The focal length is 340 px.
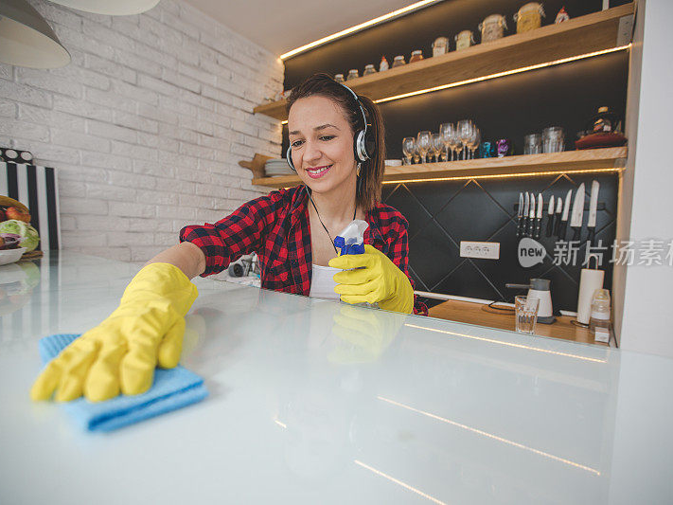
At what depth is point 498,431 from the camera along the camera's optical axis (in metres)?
0.24

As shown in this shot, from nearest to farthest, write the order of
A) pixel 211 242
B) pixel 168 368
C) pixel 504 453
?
pixel 504 453 → pixel 168 368 → pixel 211 242

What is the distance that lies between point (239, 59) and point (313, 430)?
2.83m

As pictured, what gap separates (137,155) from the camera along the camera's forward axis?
205 cm

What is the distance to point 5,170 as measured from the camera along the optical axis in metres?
1.59

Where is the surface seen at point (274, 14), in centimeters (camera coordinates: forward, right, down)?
(221, -40, -155)

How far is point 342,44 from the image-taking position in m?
2.44

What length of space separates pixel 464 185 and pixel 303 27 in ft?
5.17

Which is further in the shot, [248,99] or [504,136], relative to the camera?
[248,99]

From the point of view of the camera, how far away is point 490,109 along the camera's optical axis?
6.15 ft

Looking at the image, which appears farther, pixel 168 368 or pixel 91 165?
pixel 91 165

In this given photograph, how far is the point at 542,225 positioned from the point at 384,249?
1.00 metres

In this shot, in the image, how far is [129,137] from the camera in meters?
2.00

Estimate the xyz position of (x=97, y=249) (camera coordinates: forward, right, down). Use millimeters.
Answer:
(1915, -1315, -16)

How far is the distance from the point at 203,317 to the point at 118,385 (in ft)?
0.84

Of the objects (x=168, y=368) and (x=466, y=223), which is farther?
(x=466, y=223)

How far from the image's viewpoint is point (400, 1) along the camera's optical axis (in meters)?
2.02

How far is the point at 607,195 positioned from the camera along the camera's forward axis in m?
1.57

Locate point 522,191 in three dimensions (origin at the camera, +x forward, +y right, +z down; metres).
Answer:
(1.80, 1.02, -0.33)

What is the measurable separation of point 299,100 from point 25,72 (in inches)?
55.5

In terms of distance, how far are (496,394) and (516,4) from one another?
2.24 m

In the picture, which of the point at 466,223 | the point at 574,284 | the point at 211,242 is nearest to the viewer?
the point at 211,242

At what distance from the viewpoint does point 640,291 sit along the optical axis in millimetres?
1036
